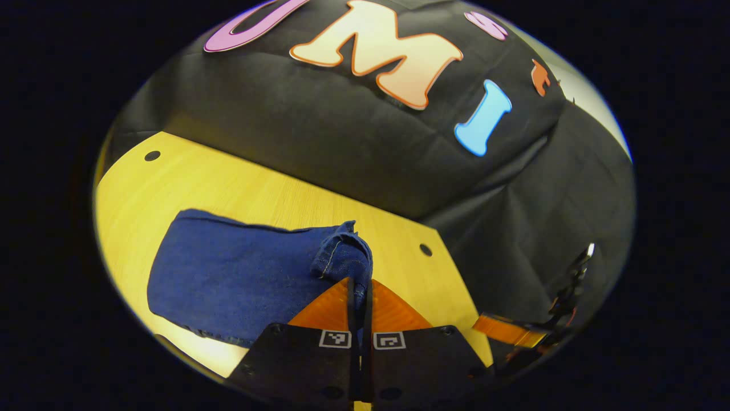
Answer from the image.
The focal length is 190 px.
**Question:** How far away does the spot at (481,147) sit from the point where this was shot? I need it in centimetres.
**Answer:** 45.0 centimetres, roughly.

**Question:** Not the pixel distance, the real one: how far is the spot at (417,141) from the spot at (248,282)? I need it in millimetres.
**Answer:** approx 492 millimetres

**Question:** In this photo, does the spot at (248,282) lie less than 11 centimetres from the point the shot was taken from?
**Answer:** No.

